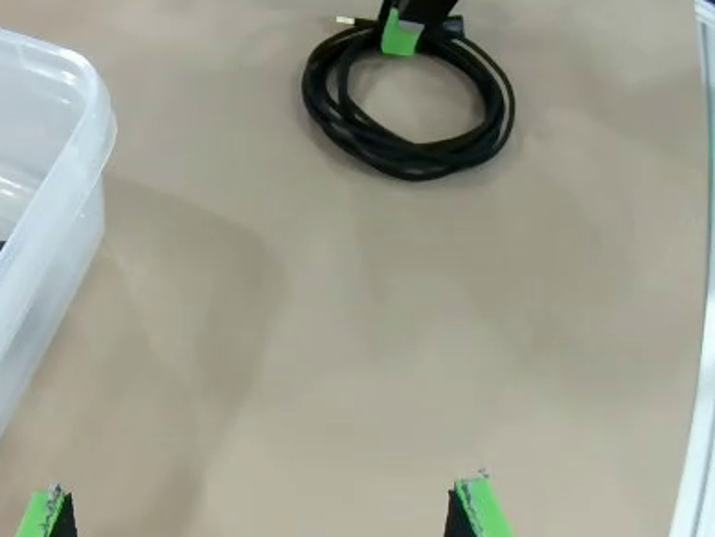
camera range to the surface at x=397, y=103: 44.4cm
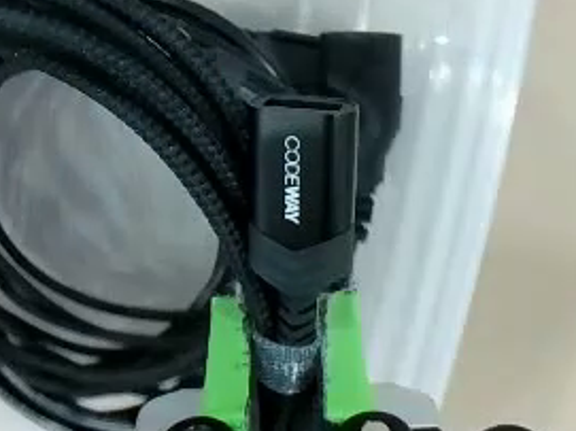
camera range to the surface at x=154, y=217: 28.0cm
